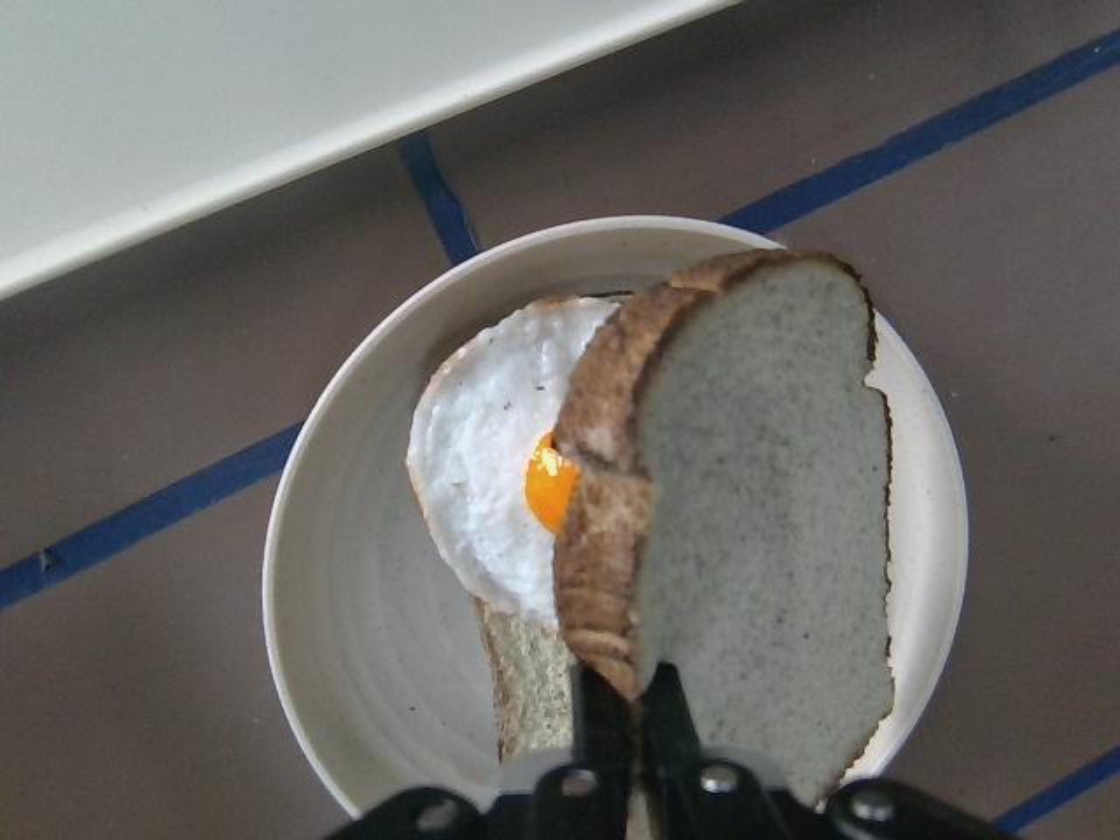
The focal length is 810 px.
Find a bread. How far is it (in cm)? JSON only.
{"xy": [721, 543], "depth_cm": 14.8}
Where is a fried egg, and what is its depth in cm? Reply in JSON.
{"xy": [492, 482], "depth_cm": 20.9}
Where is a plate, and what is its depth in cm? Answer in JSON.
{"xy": [371, 629], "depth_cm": 23.0}
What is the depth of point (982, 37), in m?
0.24
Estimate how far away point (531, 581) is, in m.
0.22
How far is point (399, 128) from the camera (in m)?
0.21
